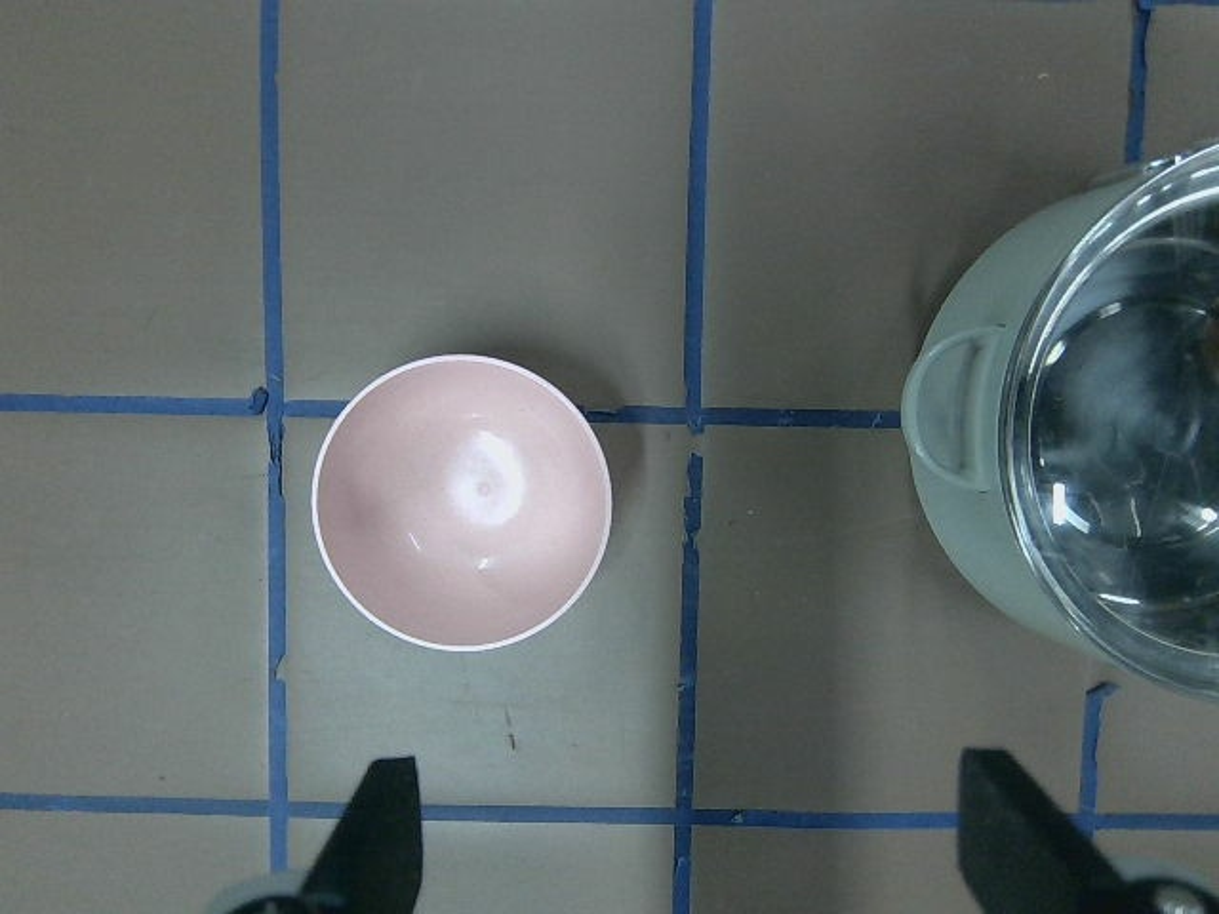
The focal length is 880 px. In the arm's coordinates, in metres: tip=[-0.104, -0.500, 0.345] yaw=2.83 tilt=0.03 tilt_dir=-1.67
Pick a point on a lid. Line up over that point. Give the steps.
Lid: at (1111, 404)
Where the gripper would land: (640, 511)
Gap right in the picture: about 0.238 m
Gap up in the picture: about 0.059 m
Picture right, in the arm's axes = (cos(yaw), sin(yaw)) = (cos(2.83), sin(2.83)) = (-0.952, 0.307)
Picture up, in the arm's axes = (-sin(yaw), cos(yaw)) = (-0.307, -0.952)
Move = gap right * picture right + gap up * picture up = 0.238 * (-0.952, 0.307) + 0.059 * (-0.307, -0.952) = (-0.245, 0.017) m
Target = tip + move = (-0.104, -0.500) + (-0.245, 0.017) = (-0.349, -0.483) m
Length of the move = sqrt((-0.245)^2 + 0.017^2) = 0.246 m
Already lined up (within 0.02 m)? 0.246 >= 0.02, so no
